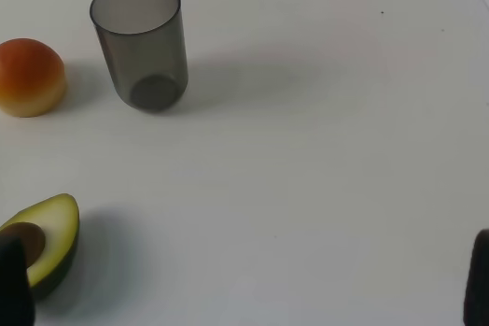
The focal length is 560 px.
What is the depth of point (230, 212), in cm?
41.5
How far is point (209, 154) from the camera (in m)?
0.451
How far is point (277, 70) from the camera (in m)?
0.510
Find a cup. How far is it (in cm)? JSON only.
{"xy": [139, 44], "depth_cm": 40.6}
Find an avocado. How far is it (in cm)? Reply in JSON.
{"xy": [48, 237], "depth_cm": 37.1}
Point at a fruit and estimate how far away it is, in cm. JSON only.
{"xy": [24, 77], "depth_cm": 45.5}
